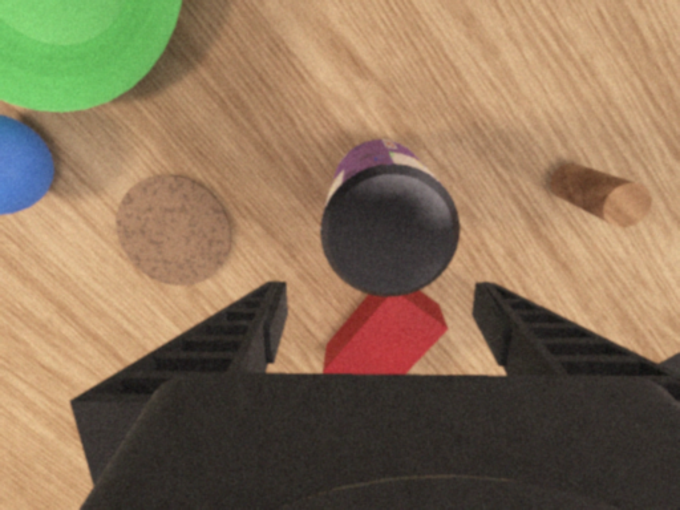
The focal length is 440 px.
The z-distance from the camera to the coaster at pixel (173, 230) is 33.2 centimeters.
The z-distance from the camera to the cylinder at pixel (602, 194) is 24.7 centimeters.
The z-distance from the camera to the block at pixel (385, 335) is 31.5 centimeters.
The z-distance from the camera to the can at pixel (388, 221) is 20.1 centimeters.
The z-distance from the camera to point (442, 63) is 28.8 centimeters.
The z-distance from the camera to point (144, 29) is 27.5 centimeters.
